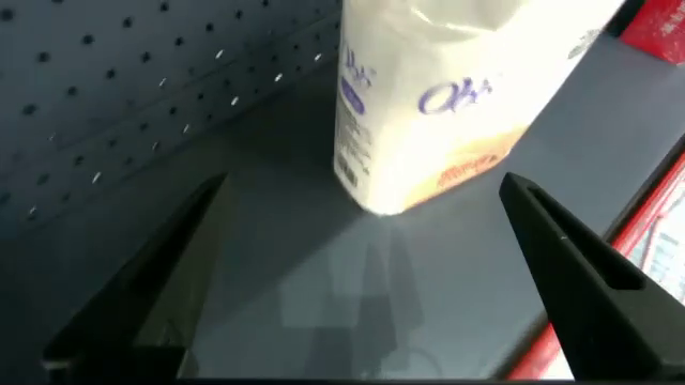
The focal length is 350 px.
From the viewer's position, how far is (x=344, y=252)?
0.259m

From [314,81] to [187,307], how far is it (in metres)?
0.303

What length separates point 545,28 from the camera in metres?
0.152

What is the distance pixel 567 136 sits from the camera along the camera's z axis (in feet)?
1.013

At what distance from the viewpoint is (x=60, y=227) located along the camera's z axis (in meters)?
0.279

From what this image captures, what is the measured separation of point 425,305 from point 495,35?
16.7cm

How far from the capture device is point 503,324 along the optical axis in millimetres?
227

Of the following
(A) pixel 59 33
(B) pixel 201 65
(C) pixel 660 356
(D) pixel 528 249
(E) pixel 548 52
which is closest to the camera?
(C) pixel 660 356

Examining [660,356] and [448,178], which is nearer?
[660,356]

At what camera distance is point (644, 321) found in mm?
70

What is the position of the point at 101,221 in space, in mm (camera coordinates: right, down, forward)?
(-190, 18, 280)

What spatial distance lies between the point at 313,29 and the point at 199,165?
0.530 ft

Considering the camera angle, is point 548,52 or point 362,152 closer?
point 548,52

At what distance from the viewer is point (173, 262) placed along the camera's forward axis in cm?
8.7

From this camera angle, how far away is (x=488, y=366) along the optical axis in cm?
21.5

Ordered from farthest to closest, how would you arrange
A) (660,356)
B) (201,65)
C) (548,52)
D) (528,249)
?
(201,65), (548,52), (528,249), (660,356)

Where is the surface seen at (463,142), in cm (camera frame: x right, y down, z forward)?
(7.5, -3.4, 21.4)

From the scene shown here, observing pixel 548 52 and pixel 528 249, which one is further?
pixel 548 52

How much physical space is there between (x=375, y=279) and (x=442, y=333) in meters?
0.055

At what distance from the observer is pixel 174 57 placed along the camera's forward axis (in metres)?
0.263

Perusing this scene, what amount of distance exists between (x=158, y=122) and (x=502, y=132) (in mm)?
258

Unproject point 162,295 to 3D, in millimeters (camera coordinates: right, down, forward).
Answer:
(-39, 21, 77)

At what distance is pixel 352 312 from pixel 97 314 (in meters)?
0.183
